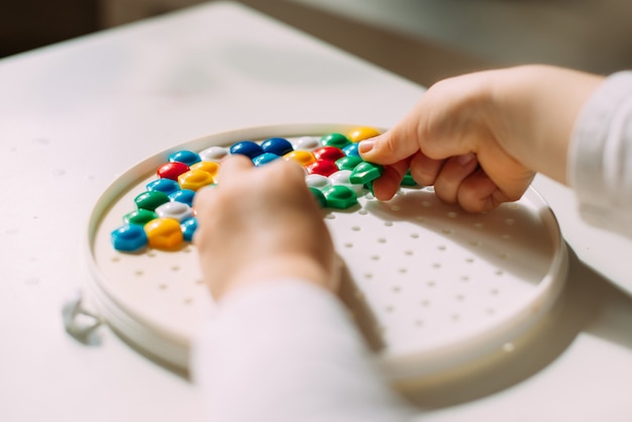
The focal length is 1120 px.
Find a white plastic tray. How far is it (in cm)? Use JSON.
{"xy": [387, 257], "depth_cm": 48.6}
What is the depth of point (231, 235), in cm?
44.6
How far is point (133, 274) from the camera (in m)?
0.472
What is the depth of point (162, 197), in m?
0.521
